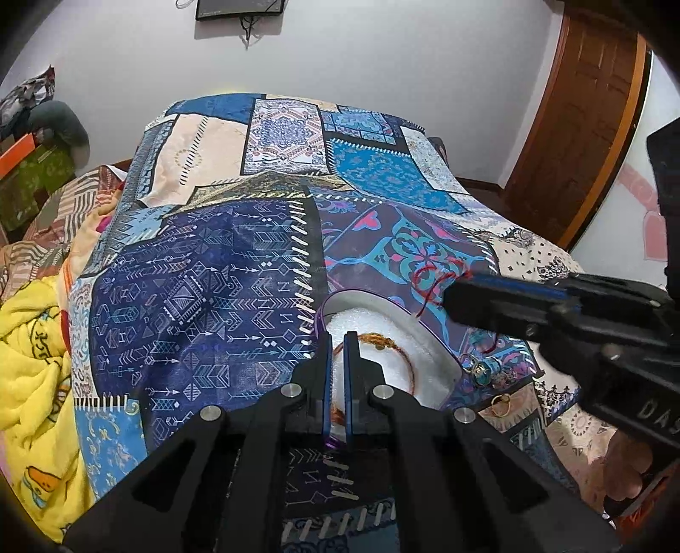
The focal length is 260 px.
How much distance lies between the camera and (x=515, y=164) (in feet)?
5.510

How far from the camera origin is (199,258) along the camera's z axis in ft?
0.586

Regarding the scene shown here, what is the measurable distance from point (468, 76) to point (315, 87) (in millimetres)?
980

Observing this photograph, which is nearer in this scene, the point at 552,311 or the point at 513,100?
the point at 552,311

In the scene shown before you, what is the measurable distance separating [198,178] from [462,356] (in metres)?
0.461

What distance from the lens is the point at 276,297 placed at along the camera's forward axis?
18.9 centimetres

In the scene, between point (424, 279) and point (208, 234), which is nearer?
point (208, 234)

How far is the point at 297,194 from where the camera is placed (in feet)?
0.862

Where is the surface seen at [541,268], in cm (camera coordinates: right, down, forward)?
(27.0, -0.8, 27.6)

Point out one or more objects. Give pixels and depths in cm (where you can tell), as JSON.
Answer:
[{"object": "gold ring", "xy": [502, 400]}, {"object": "orange-brown bracelet", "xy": [378, 340]}, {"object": "red thread bracelet", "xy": [432, 281]}, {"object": "patchwork bedspread", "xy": [221, 298], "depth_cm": 17.3}, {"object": "yellow blanket", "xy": [34, 362]}, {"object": "wooden door", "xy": [587, 106]}]

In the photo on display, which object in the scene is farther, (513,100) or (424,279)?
(513,100)

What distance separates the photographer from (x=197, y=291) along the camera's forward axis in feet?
0.534

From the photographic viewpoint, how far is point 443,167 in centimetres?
63.0

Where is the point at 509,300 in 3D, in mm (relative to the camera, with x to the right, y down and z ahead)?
(60, 9, 78)

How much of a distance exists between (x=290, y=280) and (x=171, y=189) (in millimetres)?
300

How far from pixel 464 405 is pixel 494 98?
1997mm

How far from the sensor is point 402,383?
146 millimetres

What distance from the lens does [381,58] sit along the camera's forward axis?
1025mm
